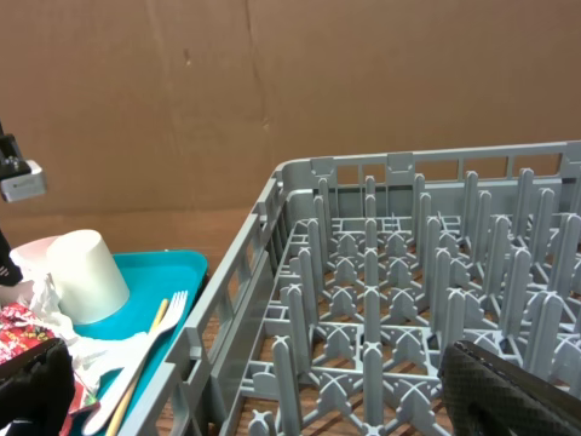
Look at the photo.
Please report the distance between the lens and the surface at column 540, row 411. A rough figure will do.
The distance between the lens and the surface at column 540, row 411 is 3 in.

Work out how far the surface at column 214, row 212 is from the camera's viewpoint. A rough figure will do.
The surface at column 214, row 212 has a depth from the camera of 25 in.

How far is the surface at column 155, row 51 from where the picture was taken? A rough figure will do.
Measured from the camera, the surface at column 155, row 51 is 22 in away.

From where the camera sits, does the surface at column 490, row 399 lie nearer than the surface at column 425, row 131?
yes

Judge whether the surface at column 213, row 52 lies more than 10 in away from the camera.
yes

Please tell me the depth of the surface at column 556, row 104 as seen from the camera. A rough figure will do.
The surface at column 556, row 104 is at a depth of 21 in.

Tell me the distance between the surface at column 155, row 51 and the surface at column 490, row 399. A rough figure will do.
The surface at column 155, row 51 and the surface at column 490, row 399 sit about 24 in from each other.

